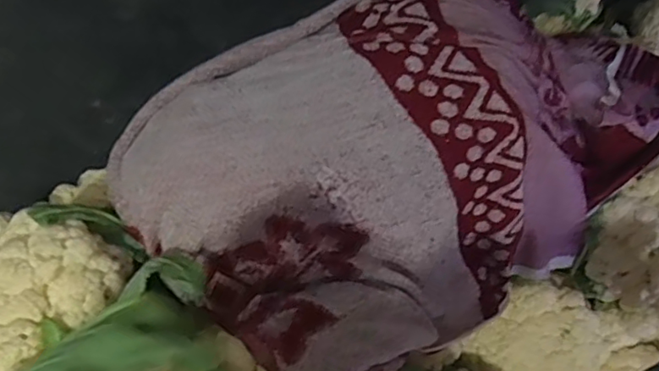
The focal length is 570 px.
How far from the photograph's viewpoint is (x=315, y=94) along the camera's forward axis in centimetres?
47.9

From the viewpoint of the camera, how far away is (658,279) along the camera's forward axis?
0.612 metres

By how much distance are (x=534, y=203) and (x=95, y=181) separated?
476 mm

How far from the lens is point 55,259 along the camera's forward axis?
461mm

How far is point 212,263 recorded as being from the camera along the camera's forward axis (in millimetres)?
463

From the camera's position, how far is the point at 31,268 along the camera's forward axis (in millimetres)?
468

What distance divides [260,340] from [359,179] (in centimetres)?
15.5

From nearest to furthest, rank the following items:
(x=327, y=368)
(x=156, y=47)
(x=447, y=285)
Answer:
1. (x=327, y=368)
2. (x=447, y=285)
3. (x=156, y=47)

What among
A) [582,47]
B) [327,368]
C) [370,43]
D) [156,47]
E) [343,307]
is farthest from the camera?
[582,47]

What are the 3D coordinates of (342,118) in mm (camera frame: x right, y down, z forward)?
(11, -57, 482)

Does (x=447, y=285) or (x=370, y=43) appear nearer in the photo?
(x=370, y=43)

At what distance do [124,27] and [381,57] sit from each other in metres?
0.275

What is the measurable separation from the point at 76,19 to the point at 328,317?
0.376 meters

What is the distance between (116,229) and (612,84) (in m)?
0.564

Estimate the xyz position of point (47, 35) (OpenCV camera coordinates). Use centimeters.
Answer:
(-26.9, -14.3, 54.9)

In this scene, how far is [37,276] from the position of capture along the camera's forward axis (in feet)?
1.519

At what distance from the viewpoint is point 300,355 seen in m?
0.414

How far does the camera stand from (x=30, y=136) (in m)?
0.622

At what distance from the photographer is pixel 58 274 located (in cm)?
46.5

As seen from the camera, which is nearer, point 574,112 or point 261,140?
point 261,140

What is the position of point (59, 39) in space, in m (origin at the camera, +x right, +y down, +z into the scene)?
(-0.262, -0.142, 0.559)

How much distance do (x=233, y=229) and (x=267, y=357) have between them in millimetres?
100

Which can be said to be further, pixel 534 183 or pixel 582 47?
pixel 582 47
